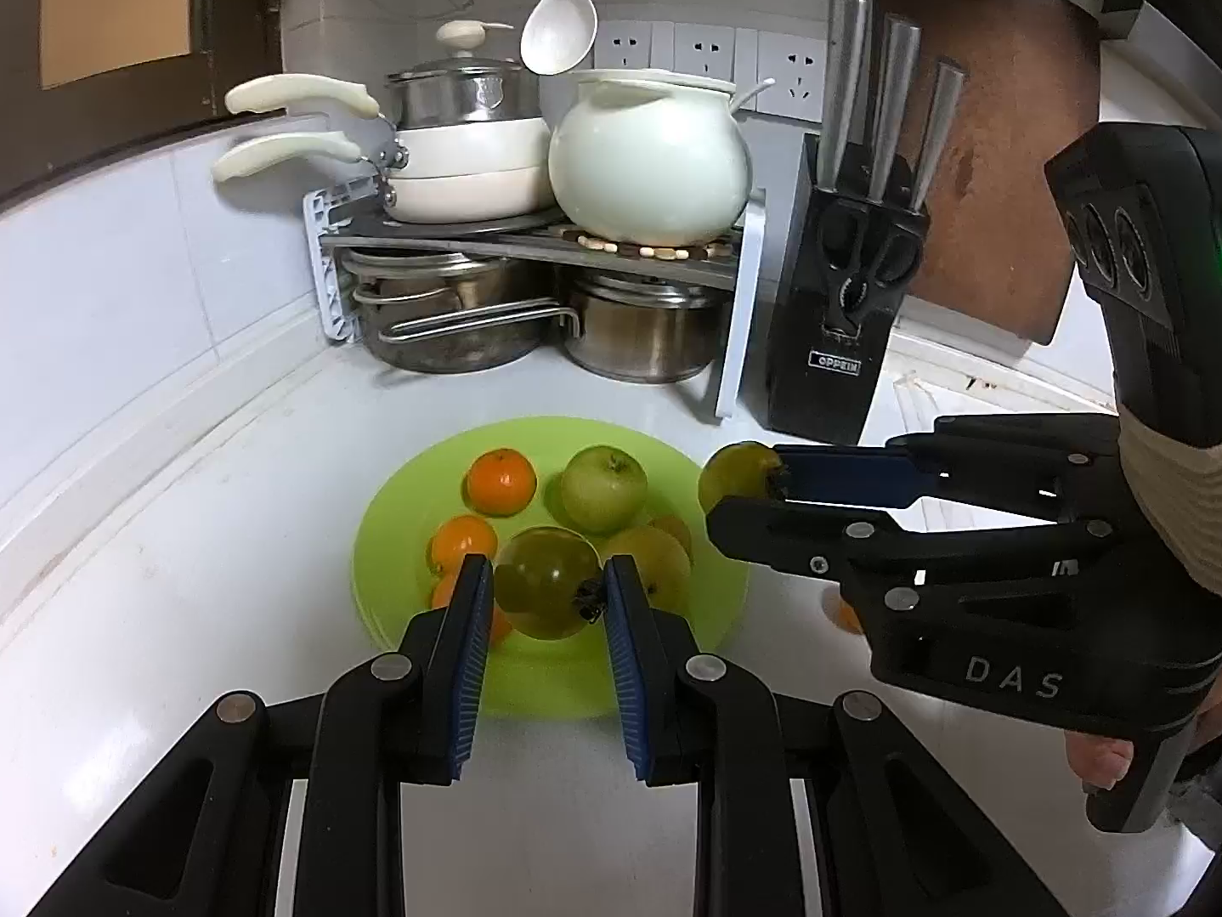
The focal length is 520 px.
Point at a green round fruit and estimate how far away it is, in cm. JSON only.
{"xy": [548, 599], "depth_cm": 11.4}
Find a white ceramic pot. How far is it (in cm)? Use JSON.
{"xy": [652, 158], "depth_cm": 30.1}
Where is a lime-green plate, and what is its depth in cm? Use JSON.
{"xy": [553, 681], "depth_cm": 21.9}
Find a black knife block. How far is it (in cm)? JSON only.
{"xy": [851, 318], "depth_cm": 32.6}
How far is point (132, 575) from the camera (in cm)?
26.5
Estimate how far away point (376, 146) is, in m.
0.41
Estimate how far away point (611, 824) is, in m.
0.17
